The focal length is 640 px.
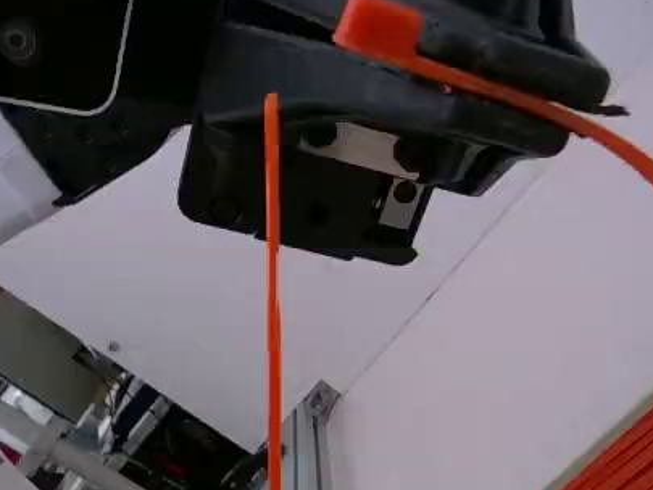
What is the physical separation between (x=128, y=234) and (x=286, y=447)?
1.152ft

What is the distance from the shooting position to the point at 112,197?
31.56 inches

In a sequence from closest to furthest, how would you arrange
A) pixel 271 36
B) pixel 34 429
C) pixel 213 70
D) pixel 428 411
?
pixel 271 36 < pixel 213 70 < pixel 428 411 < pixel 34 429

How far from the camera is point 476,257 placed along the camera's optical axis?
31.91 inches

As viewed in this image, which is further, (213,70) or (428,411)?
(428,411)

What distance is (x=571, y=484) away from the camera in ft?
1.422

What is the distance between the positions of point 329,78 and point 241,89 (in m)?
0.032

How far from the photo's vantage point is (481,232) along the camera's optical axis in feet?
2.715

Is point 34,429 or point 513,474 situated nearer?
point 513,474

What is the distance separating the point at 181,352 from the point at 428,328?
1.104 feet

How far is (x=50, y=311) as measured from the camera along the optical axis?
0.835 metres

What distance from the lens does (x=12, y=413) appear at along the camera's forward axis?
1.198m

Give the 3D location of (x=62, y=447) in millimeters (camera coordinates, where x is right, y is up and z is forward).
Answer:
(-525, -401, 1184)

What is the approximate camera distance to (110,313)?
0.840 meters

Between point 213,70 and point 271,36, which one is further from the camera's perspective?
point 213,70

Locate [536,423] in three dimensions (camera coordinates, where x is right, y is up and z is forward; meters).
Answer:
(0.169, -0.145, 0.514)

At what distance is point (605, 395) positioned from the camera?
47.2 centimetres

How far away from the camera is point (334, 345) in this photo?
0.862 metres

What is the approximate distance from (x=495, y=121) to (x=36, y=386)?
1.922m

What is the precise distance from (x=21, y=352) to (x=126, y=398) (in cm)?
36.8

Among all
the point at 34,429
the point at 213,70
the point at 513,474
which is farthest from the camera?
the point at 34,429

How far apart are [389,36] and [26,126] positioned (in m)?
0.199

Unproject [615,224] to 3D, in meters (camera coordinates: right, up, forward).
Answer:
(0.265, 0.017, 0.610)
